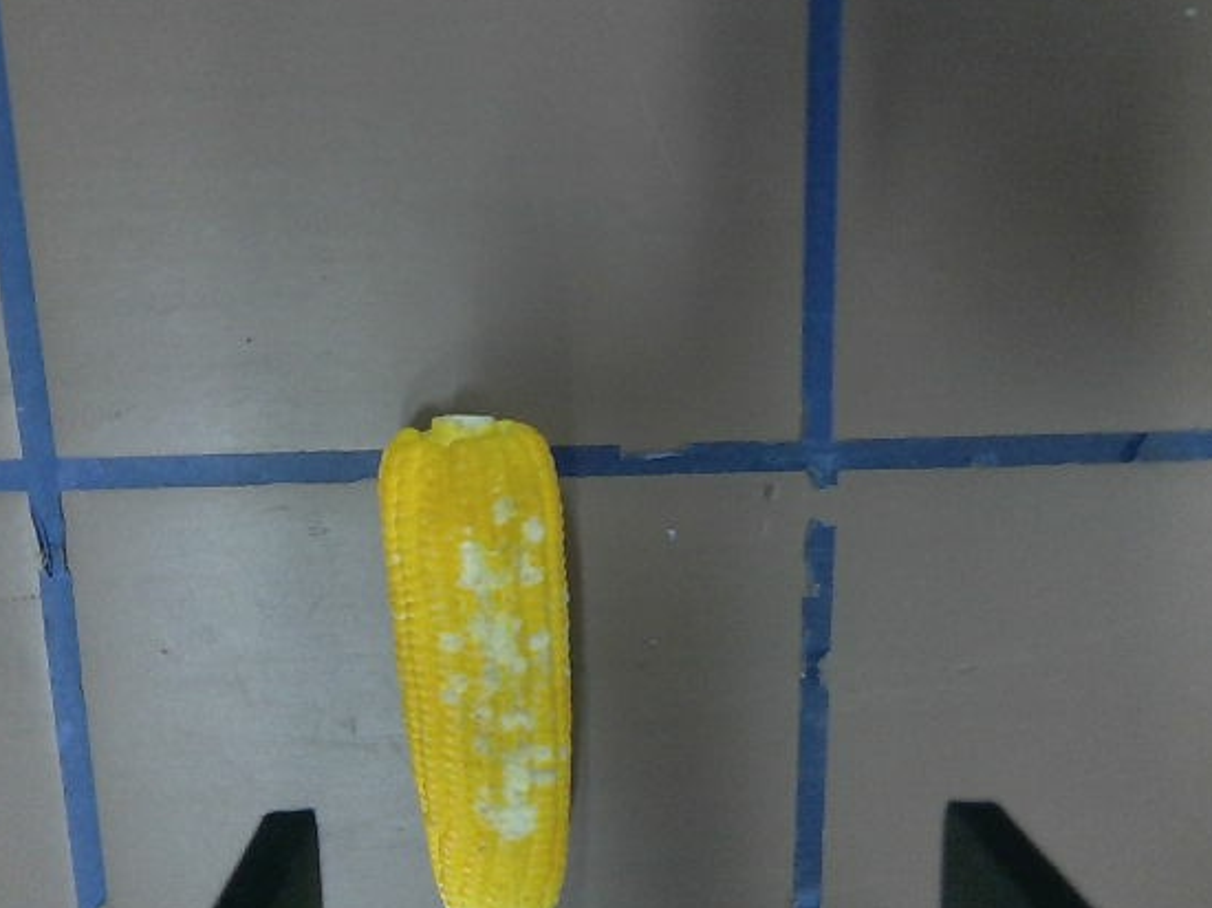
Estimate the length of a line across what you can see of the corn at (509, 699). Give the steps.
Real size ≈ 4.8 cm
Endpoints: (403, 709), (570, 694)
Size in pixels = sqrt((570 - 403)^2 + (709 - 694)^2) = 168 px
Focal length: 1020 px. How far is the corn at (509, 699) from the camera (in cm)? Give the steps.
Distance = focal length * real size / size in pixels = 1020 * 4.8 / 168 = 29.1 cm
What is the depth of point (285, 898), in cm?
12.7
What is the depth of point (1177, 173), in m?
0.31
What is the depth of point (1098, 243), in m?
0.31
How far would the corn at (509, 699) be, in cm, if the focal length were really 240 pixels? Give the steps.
Distance = focal length * real size / size in pixels = 240 * 4.8 / 168 = 6.9 cm
